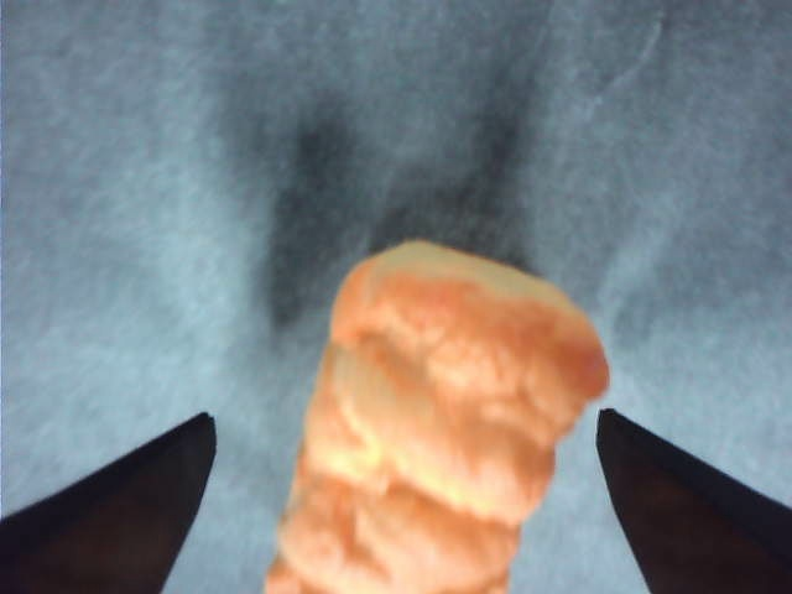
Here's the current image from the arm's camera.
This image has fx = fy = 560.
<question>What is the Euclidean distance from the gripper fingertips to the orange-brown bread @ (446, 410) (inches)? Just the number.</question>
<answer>0.8</answer>
